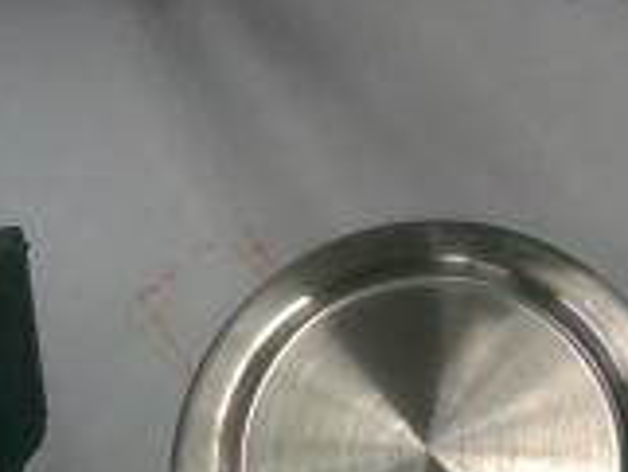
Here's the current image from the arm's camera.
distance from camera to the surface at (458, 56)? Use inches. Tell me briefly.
The z-distance from the camera to the surface at (458, 56) is 6.9 inches.

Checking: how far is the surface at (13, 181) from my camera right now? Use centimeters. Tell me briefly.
From the lens, the surface at (13, 181) is about 18.1 centimeters away.

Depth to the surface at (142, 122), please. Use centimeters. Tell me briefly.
The surface at (142, 122) has a depth from the camera of 18.2 centimeters.

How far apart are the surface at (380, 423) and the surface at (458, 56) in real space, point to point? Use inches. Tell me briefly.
The distance from the surface at (380, 423) to the surface at (458, 56) is 3.4 inches.

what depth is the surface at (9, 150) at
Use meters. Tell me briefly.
The estimated depth of the surface at (9, 150) from the camera is 0.185 meters.

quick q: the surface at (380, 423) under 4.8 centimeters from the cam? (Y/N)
N.

